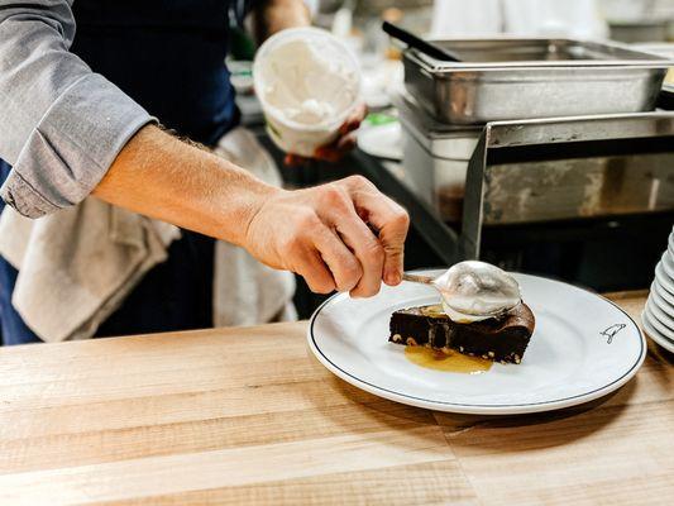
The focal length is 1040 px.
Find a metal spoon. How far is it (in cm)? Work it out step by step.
Position in the image: (474, 290)
Edges: (402, 277), (521, 296)
Apparent size = sqrt((521 - 402)^2 + (296 - 277)^2) = 121 px
Actual size: about 10.0 cm
Distance = focal length * actual size / apparent size = 1040 * 10.0 / 121 = 86.0 cm
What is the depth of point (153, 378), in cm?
85.3
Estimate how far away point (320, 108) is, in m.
1.162
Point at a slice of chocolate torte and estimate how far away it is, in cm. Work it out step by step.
Position in the image: (465, 335)
Edges: (390, 327), (530, 337)
Apparent size = sqrt((530 - 390)^2 + (337 - 327)^2) = 140 px
Actual size: about 11.7 cm
Distance = focal length * actual size / apparent size = 1040 * 11.7 / 140 = 86.9 cm
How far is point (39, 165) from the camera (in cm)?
86.2
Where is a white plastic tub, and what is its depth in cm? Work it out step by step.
Position in the image: (305, 87)
Edges: (305, 156), (306, 28)
Apparent size = sqrt((306 - 305)^2 + (156 - 28)^2) = 128 px
Actual size: about 14.5 cm
Distance = focal length * actual size / apparent size = 1040 * 14.5 / 128 = 117.8 cm
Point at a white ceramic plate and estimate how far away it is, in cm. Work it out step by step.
Position in the image: (540, 382)
Edges: (310, 347), (644, 354)
Apparent size = sqrt((644 - 310)^2 + (354 - 347)^2) = 334 px
Actual size: about 27.3 cm
Distance = focal length * actual size / apparent size = 1040 * 27.3 / 334 = 85.0 cm
